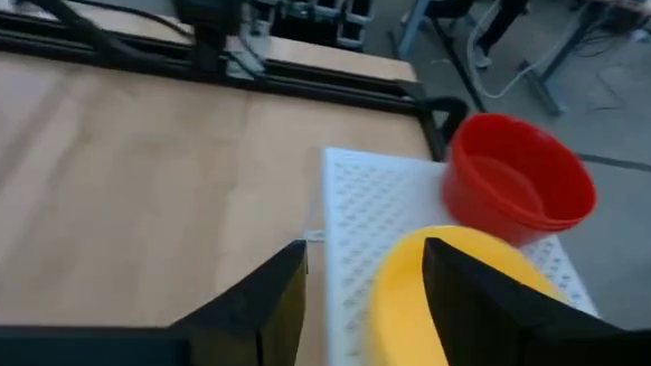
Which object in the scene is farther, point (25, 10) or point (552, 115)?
point (552, 115)

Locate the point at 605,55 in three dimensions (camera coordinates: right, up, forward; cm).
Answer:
(278.5, 126.7, 358.1)

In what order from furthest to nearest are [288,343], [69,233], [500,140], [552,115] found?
[552,115]
[69,233]
[500,140]
[288,343]

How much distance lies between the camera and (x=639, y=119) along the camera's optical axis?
111.46 inches

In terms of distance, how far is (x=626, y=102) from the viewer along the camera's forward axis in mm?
3002

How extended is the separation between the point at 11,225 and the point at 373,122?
487mm

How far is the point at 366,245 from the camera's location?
274mm

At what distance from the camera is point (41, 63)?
524mm

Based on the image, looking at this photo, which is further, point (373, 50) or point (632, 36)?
point (632, 36)

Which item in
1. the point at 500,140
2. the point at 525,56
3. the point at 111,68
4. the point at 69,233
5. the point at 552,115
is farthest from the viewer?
the point at 525,56

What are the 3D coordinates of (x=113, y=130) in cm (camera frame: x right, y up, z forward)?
(-27.5, 6.8, 47.0)

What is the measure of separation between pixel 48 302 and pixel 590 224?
2282 mm

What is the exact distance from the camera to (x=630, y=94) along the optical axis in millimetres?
3124

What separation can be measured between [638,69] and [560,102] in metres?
1.708

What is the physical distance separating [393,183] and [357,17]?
2.066 m

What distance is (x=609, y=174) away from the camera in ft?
7.362

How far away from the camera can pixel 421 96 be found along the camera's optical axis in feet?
2.125

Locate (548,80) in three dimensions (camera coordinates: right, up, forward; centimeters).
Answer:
(170.1, 78.4, 274.9)

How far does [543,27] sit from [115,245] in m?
4.425

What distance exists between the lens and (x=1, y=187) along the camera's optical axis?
0.384 metres

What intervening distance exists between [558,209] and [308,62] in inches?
19.49

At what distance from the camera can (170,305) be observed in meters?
0.342
